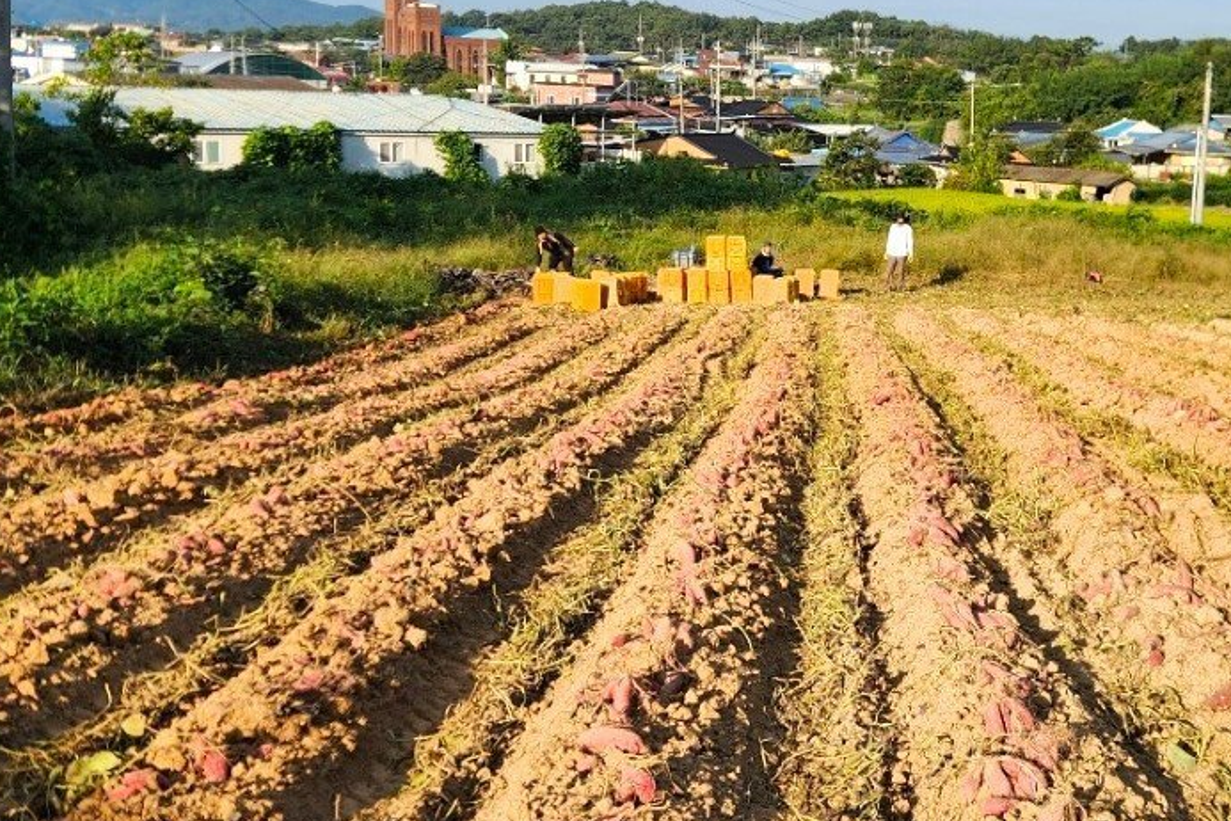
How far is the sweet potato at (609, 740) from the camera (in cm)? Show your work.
Endpoints: (578, 742), (647, 745)
True span ≈ 23.8 cm
Apparent span = √((647 - 578)² + (745 - 742)²) = 69 px
Focal length ≈ 1410 px
Distance = focal length · true span / apparent span = 1410 · 23.8 / 69 = 486.3 cm
